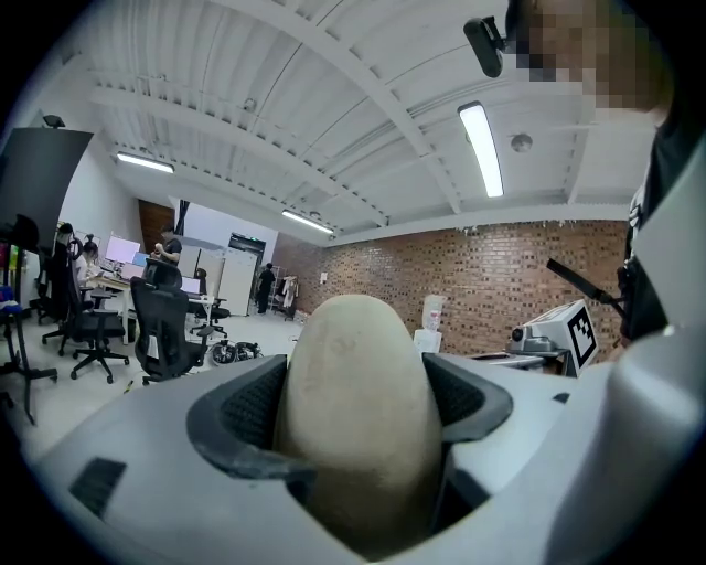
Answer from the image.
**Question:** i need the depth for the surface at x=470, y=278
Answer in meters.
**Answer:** 2.076 meters

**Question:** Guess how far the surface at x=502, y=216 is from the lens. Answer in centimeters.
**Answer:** 179.7 centimeters

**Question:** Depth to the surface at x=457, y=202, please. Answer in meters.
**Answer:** 2.199 meters

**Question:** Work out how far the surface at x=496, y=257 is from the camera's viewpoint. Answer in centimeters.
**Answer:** 184.4 centimeters

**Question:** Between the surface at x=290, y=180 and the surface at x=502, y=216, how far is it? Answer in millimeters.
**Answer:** 3400 millimeters

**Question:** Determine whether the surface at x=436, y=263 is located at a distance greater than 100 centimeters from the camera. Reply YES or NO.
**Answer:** YES

